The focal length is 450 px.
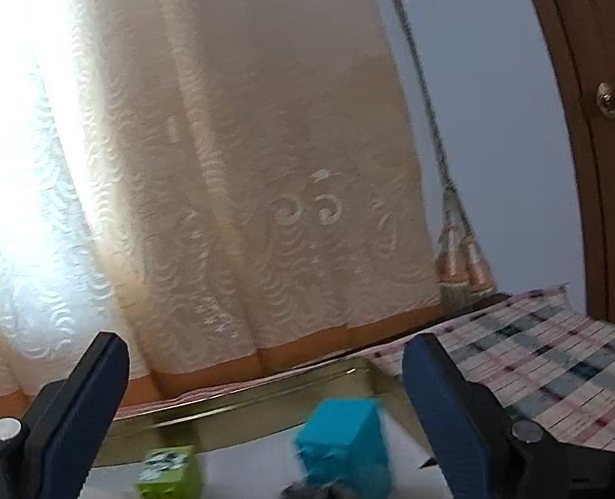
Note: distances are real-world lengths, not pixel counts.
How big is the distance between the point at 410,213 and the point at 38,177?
14.05 inches

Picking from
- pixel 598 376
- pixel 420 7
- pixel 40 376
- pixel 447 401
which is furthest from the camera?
pixel 420 7

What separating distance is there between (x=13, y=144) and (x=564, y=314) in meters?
0.546

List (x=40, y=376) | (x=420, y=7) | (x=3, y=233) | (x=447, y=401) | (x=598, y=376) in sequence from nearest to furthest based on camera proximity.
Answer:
1. (x=447, y=401)
2. (x=598, y=376)
3. (x=3, y=233)
4. (x=40, y=376)
5. (x=420, y=7)

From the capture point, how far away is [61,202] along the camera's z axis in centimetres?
34.3

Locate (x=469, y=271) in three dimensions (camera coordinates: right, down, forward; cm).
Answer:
(19.8, 2.9, 51.7)

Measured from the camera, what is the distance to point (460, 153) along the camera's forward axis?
52.1 cm

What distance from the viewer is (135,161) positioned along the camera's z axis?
1.201ft

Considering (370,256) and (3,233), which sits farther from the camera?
(370,256)

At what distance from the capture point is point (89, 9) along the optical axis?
0.335m

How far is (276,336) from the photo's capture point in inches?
16.95

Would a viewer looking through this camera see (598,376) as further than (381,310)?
No

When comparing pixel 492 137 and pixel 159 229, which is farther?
pixel 492 137

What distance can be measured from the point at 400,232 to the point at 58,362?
14.33 inches

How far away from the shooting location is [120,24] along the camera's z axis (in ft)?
1.102

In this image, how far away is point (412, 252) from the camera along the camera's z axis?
45.6 cm

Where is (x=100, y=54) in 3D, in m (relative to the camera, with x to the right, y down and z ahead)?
(-0.187, -0.177, 0.346)

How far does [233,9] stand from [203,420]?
343 millimetres

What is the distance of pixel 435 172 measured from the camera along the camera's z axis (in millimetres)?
508

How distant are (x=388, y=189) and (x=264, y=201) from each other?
0.410 feet

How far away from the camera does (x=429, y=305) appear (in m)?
0.477

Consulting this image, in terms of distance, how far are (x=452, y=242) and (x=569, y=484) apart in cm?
47.5

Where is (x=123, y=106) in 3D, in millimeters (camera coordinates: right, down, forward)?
(-161, -125, 354)
